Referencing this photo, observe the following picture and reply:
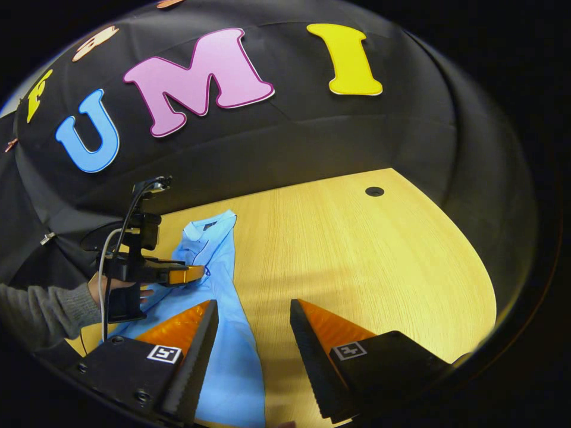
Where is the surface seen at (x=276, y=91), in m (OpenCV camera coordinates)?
(-0.006, -0.346, 0.387)

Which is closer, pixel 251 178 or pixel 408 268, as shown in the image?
pixel 408 268

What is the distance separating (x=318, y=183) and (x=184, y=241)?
444mm

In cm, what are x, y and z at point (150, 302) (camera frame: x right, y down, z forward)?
(-26.4, 20.8, 27.7)

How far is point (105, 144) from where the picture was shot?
35.5 centimetres

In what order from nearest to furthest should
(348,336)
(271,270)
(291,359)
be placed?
(348,336) → (291,359) → (271,270)

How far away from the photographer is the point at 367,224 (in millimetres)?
368

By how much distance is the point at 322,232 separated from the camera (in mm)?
381

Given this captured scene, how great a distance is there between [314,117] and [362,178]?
0.242 metres

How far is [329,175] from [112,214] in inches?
35.24

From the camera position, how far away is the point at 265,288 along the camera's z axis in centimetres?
29.2

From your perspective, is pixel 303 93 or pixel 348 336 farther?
pixel 303 93

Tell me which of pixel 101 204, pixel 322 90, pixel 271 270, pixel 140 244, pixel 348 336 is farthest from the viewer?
pixel 101 204

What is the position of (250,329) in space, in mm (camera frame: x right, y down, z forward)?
(-43, 190, 228)

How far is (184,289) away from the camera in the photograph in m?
0.317

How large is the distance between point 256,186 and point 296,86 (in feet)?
1.227

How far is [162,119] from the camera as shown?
376 mm

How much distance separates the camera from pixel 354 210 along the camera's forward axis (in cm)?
41.8

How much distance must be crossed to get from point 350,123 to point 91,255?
1.256m

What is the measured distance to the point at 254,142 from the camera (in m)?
0.489

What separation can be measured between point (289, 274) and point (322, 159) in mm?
399

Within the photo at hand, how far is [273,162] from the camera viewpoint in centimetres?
54.7

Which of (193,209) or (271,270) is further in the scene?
(193,209)
